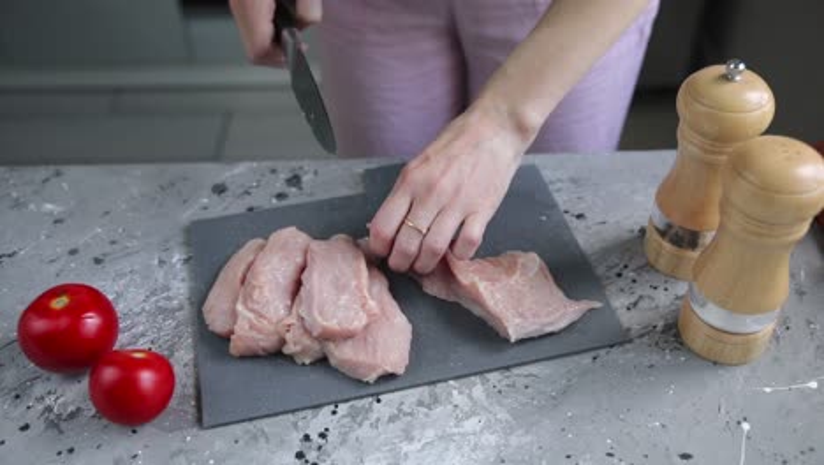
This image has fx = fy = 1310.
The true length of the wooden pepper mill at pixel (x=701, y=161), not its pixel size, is 15.3 centimetres.
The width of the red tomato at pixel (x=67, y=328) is 6.8 centimetres.
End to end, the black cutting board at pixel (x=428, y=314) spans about 28.5 centimetres.
